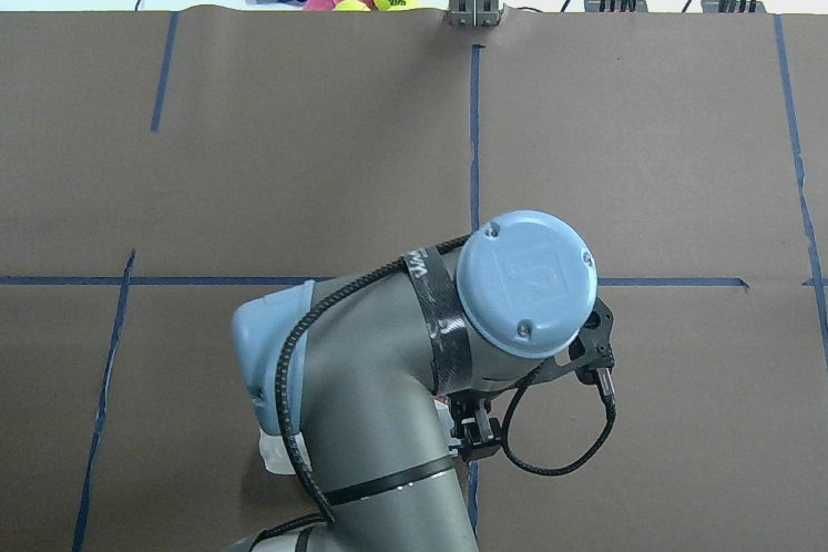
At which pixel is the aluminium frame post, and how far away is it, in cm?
(472, 0), 99.0 cm
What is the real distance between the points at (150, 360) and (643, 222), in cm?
58.9
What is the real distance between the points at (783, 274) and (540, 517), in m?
0.40
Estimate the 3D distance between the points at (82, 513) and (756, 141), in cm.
88.7
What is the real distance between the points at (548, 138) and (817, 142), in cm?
33.7
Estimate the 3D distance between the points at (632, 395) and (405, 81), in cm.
50.2
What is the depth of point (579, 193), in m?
0.94
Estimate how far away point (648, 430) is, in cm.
83.4
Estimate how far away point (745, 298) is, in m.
0.89
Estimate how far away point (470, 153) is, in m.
0.96
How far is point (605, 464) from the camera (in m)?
0.82
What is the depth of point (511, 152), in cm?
96.6
